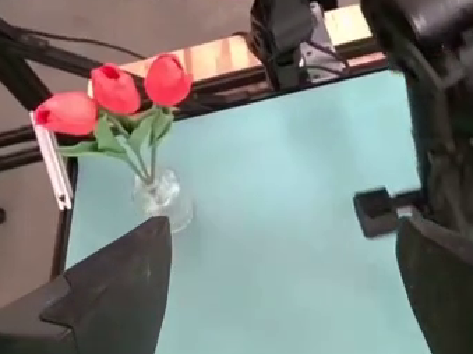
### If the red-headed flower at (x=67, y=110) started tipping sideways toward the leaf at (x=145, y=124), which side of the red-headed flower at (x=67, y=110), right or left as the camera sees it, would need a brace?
Right

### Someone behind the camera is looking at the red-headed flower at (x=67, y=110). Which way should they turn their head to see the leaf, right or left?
Right

